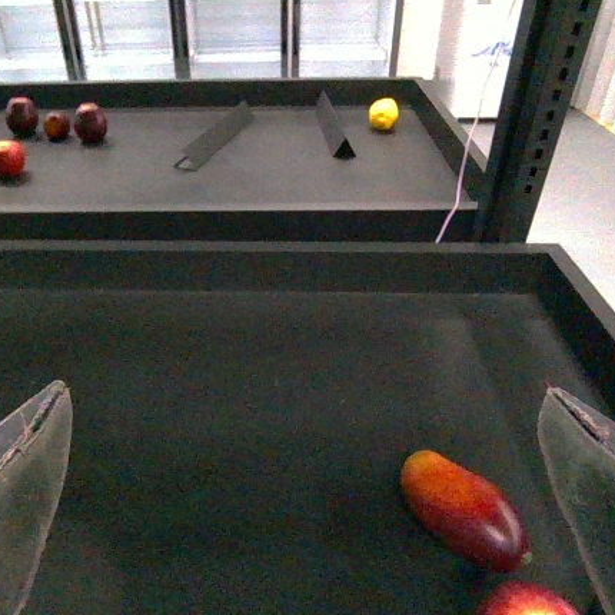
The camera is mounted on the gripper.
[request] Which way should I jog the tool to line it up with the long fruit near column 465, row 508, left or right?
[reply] For the long fruit near column 465, row 508, it's right.
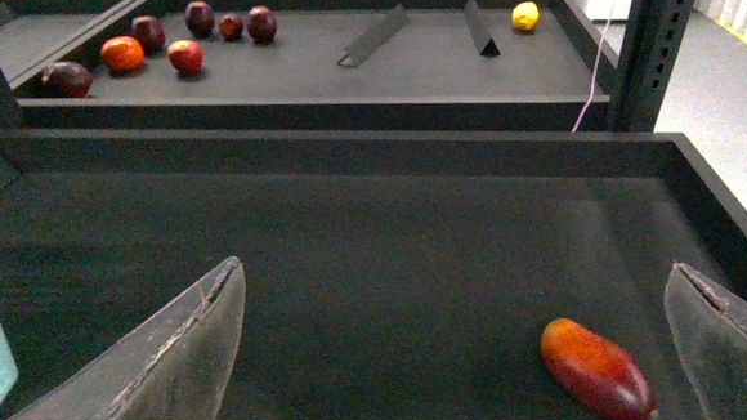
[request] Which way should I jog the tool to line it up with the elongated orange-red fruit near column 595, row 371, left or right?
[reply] For the elongated orange-red fruit near column 595, row 371, it's right.
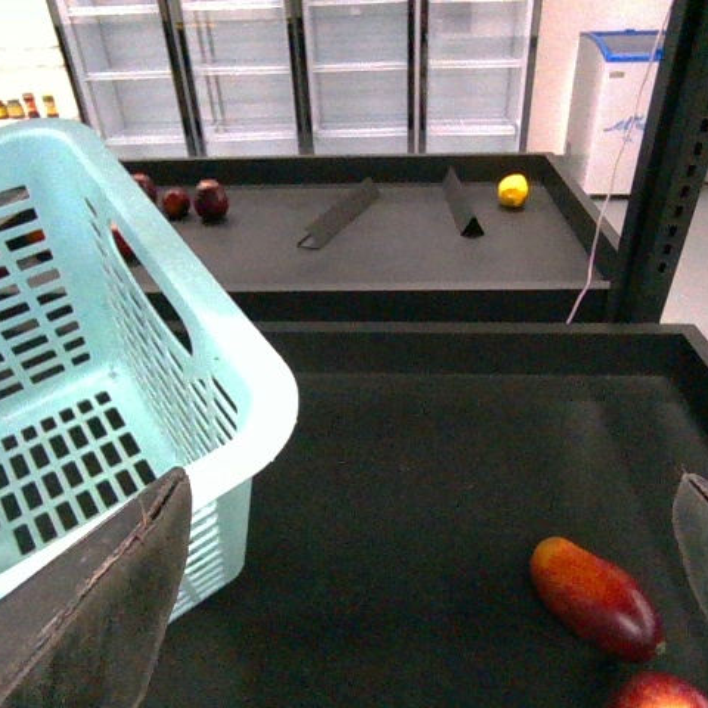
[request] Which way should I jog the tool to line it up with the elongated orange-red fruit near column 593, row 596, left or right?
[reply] For the elongated orange-red fruit near column 593, row 596, it's right.
